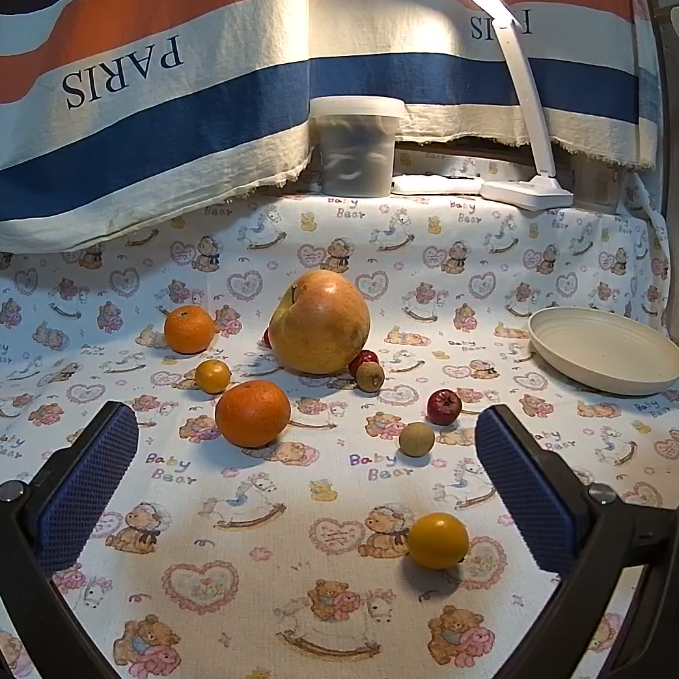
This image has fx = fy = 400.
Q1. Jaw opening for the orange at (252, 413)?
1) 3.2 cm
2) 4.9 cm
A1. 2

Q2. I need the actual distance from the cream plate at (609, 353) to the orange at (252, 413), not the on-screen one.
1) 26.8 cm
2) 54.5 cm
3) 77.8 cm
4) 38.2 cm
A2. 4

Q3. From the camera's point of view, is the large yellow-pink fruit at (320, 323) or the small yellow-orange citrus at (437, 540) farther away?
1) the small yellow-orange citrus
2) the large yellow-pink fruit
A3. 2

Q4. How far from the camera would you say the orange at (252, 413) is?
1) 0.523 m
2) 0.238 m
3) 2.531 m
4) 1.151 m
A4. 2

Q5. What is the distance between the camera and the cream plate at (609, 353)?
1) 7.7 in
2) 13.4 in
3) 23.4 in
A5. 2

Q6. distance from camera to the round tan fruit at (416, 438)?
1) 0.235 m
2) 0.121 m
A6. 1

